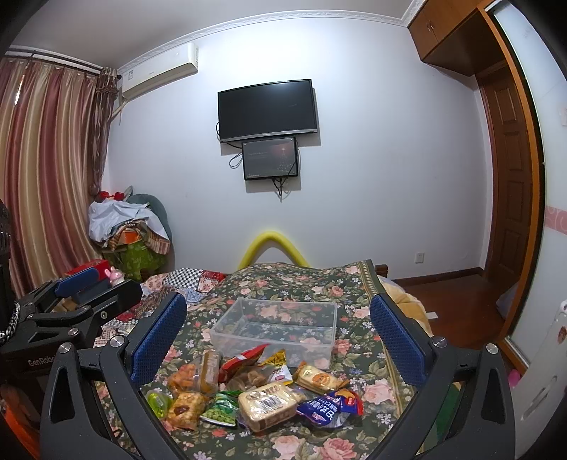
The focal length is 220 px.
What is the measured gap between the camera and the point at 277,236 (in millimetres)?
1667

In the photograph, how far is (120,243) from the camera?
1333 millimetres

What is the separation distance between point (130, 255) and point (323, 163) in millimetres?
1601

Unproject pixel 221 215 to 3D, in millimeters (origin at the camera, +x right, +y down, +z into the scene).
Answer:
(-440, -155, 1708)

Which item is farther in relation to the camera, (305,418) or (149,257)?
(149,257)

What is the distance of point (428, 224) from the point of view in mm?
1507

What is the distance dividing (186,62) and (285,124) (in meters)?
1.051

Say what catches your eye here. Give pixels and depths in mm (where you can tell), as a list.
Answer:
- clear plastic bin [276,327]
- beige biscuit pack [268,402]: 239 mm
- green pea packet [220,412]: 248 mm
- red bag [241,361]: 305 mm
- wooden floor [457,294]: 1340 mm
- blue packet [326,405]: 229 mm

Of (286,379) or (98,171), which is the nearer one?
(286,379)

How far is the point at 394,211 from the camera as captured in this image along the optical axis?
1527 mm

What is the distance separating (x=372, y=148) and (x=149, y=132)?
1.933m

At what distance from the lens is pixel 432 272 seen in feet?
5.257

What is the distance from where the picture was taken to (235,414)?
0.813 ft

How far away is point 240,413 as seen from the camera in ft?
0.811

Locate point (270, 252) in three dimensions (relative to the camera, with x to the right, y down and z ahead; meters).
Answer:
(-0.044, 0.134, 1.720)

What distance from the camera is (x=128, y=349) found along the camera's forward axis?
0.208 ft

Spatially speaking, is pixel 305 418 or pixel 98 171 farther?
pixel 98 171

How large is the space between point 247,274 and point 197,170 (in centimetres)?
117.1
